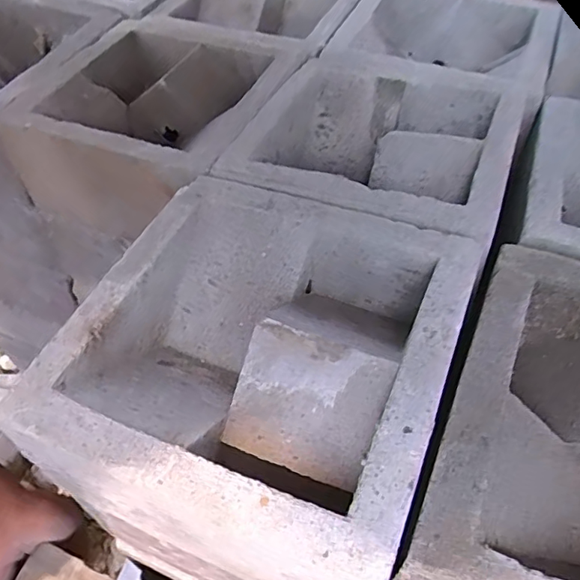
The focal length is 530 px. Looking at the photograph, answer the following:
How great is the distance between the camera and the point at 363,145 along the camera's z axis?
1.535ft

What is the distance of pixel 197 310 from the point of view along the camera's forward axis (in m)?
0.35

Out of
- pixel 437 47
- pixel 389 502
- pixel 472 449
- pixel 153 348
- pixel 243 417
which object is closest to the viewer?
pixel 389 502

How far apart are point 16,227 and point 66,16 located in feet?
0.75

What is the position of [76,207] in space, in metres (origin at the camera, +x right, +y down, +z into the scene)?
(-0.193, -0.075, 0.481)

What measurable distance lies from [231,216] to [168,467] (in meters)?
0.17

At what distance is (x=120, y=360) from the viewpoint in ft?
1.03

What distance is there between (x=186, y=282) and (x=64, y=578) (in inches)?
9.21

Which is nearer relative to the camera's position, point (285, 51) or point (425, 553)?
point (425, 553)

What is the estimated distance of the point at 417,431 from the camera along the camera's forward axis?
0.24 meters

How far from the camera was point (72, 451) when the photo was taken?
24.4cm

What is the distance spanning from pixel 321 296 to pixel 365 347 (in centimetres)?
10.3

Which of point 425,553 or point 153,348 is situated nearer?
point 425,553

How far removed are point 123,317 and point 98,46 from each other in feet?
1.10

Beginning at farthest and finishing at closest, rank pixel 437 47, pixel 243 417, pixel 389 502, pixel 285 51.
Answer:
pixel 437 47 → pixel 285 51 → pixel 243 417 → pixel 389 502

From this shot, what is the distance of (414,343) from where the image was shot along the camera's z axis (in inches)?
10.67

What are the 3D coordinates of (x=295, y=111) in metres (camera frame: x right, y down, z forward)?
(0.005, -0.155, 0.462)

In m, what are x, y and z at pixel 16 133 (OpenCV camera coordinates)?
(-0.224, -0.129, 0.437)

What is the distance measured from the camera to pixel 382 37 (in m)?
0.56

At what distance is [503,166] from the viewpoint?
363 mm

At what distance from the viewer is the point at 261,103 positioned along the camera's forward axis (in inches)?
17.19

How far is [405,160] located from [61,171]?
0.930ft
